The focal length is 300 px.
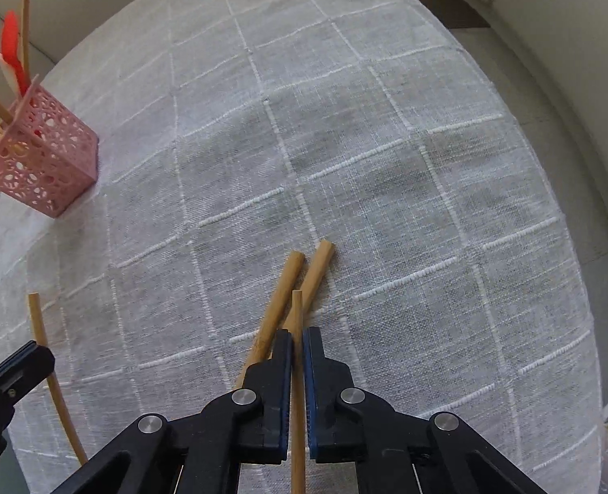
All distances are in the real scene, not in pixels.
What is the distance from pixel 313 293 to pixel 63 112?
264 millimetres

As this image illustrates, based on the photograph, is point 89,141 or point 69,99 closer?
point 89,141

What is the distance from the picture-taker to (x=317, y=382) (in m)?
0.073

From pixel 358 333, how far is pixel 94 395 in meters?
0.197

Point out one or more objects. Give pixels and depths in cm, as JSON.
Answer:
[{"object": "thin chopstick", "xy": [297, 311], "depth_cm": 14.0}]

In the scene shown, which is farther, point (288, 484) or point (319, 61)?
point (319, 61)

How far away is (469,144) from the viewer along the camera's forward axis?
14.7cm

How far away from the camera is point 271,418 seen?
61 mm

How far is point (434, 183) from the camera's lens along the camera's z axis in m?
0.149

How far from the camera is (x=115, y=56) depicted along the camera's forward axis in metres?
0.264

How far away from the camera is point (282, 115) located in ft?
0.580

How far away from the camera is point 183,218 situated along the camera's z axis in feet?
0.583

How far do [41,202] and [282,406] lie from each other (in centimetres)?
27.1

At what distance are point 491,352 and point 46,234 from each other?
360mm

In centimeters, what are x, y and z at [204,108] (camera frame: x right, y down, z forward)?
(-7.3, -10.3, 19.8)

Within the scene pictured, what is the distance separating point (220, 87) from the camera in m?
0.201

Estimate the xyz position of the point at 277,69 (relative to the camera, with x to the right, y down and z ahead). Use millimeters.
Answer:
(-19, -129, 193)
